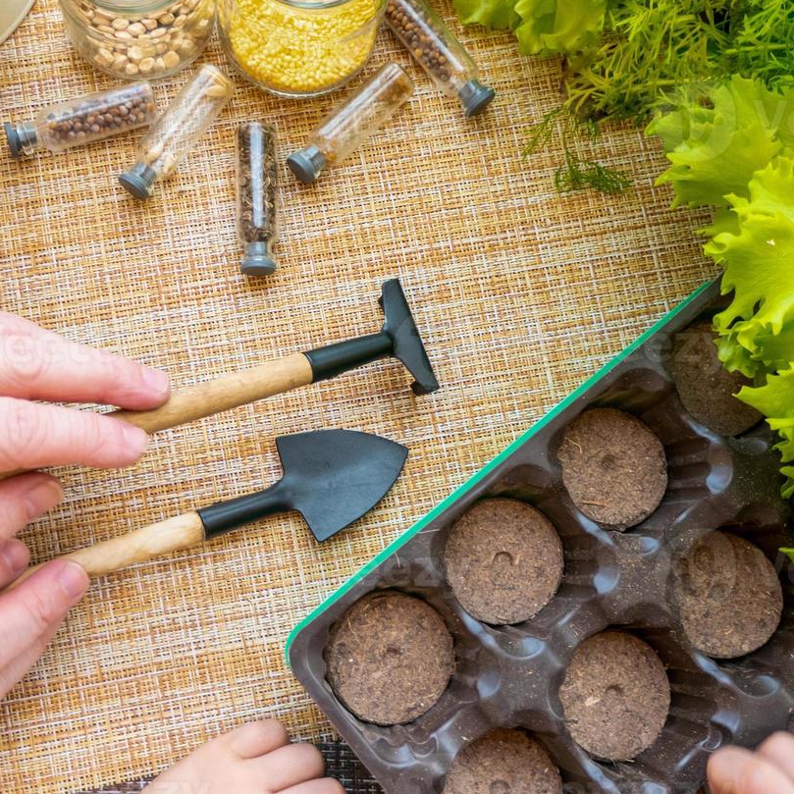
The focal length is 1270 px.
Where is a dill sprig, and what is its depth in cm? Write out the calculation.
Location: (570, 159)
Opposite edges: (541, 119), (612, 193)
Size in pixels = √((612 - 541)² + (193 - 119)²) = 103 px
True size ≈ 3.8 cm
Distance from the camera = focal length × true size / size in pixels = 1270 × 3.8 / 103 = 46.9 cm
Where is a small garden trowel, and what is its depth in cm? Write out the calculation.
Location: (302, 488)
Opposite edges: (28, 574), (406, 450)
Size in pixels = √((406 - 28)² + (574 - 450)²) = 398 px
True size ≈ 13.9 cm
Distance from the camera = focal length × true size / size in pixels = 1270 × 13.9 / 398 = 44.4 cm
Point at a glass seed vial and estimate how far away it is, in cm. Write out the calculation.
Location: (83, 120)
Opposite edges: (7, 143), (155, 98)
Size in pixels = √((155 - 7)² + (143 - 98)²) = 155 px
True size ≈ 5.6 cm
Distance from the camera = focal length × true size / size in pixels = 1270 × 5.6 / 155 = 45.9 cm
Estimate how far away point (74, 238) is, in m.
0.46
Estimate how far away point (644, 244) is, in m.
0.47
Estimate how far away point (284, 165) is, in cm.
46.5
